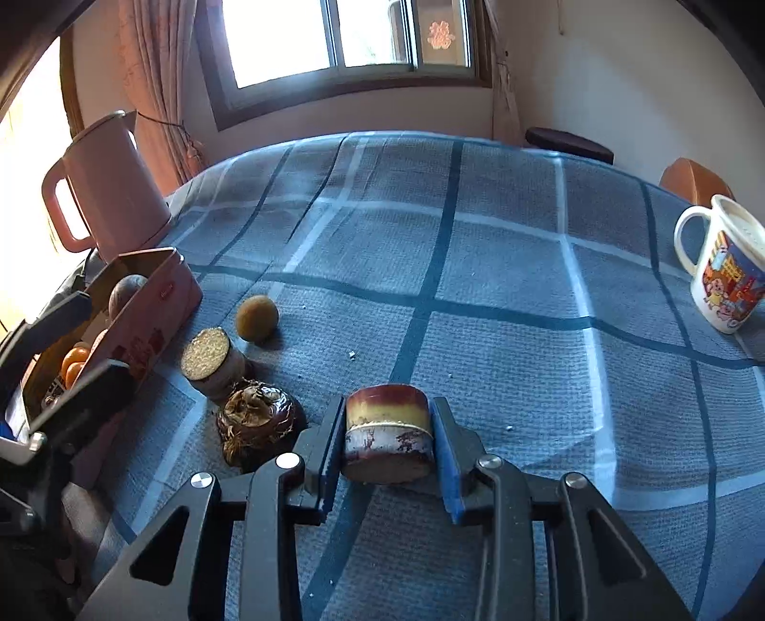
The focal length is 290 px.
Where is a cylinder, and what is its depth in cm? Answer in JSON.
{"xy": [388, 437], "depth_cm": 9.2}
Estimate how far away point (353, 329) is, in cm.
17.0
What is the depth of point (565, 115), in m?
1.417
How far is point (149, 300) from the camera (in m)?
0.160
